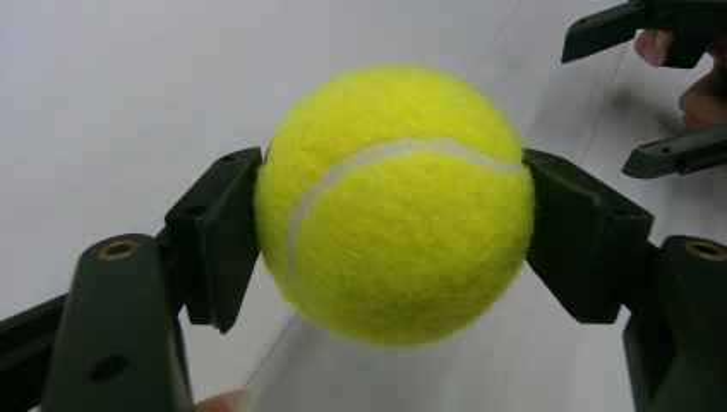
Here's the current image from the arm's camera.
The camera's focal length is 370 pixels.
The tennis ball has a width of seven centimetres.
The camera sees the tennis ball at a depth of eight centimetres.
